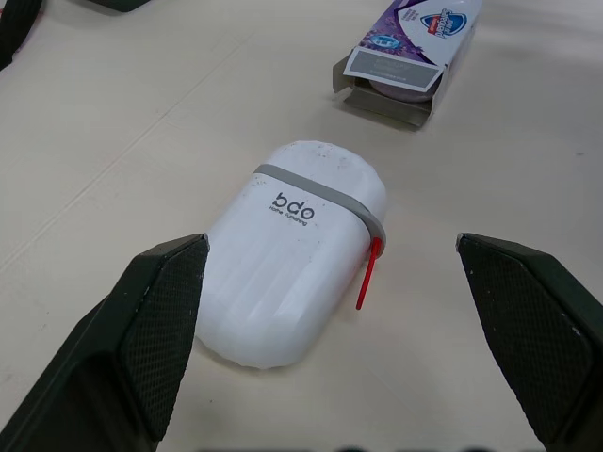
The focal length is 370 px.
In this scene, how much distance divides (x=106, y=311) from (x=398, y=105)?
206 mm

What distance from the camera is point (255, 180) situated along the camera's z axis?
17.2 cm

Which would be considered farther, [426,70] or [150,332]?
[426,70]

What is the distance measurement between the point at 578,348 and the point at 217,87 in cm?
25.8

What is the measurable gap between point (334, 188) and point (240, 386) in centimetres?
9.0

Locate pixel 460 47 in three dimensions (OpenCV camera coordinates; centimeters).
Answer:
(9.9, -11.2, 22.9)

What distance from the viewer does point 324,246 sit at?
0.479 ft

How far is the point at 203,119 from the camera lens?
0.244 m

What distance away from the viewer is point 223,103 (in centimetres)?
25.2

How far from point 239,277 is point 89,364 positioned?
0.091 m

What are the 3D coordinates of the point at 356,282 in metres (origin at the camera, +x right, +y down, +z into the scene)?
(0.025, 0.026, 0.171)

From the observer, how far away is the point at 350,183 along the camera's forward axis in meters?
0.160

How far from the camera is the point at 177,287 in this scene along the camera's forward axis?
79 mm

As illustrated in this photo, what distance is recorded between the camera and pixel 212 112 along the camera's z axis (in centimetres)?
24.7

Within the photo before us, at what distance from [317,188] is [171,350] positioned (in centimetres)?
10.3

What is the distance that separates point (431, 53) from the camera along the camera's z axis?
0.221 metres

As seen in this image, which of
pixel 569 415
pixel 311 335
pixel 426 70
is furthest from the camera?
pixel 426 70

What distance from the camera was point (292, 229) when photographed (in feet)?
0.504

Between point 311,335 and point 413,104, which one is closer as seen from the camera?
point 311,335

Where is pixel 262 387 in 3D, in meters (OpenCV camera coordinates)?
(-0.016, 0.065, 0.147)

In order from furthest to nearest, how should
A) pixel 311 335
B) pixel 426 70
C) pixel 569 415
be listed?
pixel 426 70
pixel 311 335
pixel 569 415

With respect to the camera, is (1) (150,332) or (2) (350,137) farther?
(2) (350,137)
